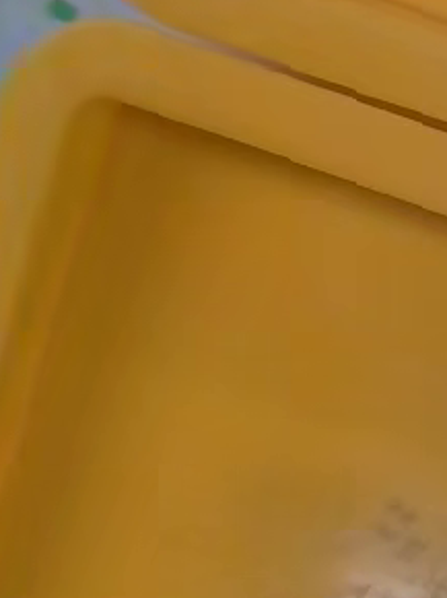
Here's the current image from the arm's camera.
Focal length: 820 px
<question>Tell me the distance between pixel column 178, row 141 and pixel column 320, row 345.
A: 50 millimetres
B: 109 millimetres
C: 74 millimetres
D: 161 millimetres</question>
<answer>C</answer>
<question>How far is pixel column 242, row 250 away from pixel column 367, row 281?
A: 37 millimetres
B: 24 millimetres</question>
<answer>A</answer>
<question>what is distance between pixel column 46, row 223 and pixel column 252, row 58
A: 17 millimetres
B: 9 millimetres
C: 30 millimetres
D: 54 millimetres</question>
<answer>D</answer>
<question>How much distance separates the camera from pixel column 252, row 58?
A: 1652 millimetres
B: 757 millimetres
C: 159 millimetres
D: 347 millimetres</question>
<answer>C</answer>
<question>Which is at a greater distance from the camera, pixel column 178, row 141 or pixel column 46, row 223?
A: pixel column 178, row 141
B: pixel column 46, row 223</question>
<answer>A</answer>
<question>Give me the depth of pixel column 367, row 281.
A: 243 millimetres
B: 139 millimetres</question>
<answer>A</answer>
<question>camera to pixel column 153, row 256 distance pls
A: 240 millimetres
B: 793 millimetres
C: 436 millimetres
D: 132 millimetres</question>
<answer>A</answer>
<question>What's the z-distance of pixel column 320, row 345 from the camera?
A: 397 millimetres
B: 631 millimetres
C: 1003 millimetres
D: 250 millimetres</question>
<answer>D</answer>
